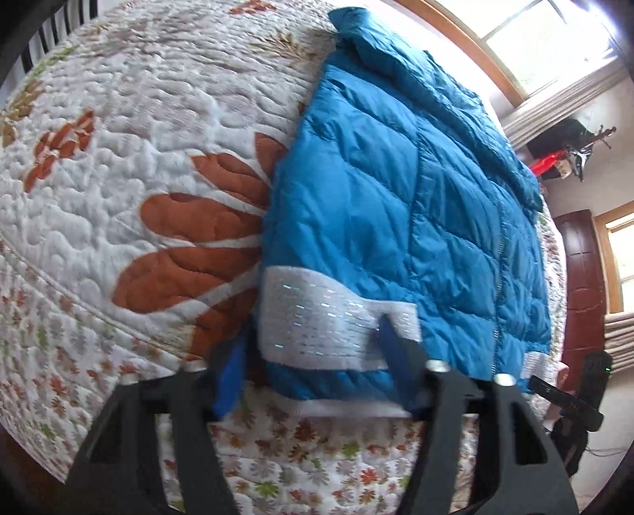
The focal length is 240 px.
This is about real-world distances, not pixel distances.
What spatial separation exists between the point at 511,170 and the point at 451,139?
0.151 m

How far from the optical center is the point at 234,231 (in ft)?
0.436

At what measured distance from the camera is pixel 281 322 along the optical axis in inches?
3.96

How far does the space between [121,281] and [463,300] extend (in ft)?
0.791

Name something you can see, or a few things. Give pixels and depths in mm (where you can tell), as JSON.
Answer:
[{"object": "blue puffer jacket", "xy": [396, 206], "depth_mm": 158}, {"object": "white studded band", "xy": [333, 317]}, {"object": "window", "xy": [547, 44]}]

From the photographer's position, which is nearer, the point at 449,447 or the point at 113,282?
the point at 449,447

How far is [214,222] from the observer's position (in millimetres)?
129

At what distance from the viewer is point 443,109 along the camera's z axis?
8.87 inches

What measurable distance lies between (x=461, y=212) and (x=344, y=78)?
163mm

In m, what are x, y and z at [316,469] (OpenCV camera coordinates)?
(-0.001, 0.133, 0.112)

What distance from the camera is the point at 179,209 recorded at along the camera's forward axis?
0.123m

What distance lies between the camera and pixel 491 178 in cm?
25.2

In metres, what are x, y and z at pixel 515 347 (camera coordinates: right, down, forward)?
(0.234, 0.103, 0.204)

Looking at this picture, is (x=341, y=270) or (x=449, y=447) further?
(x=341, y=270)

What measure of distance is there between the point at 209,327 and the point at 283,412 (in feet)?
0.207

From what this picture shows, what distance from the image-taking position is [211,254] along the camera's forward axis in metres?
0.124

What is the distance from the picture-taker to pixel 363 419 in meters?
0.133
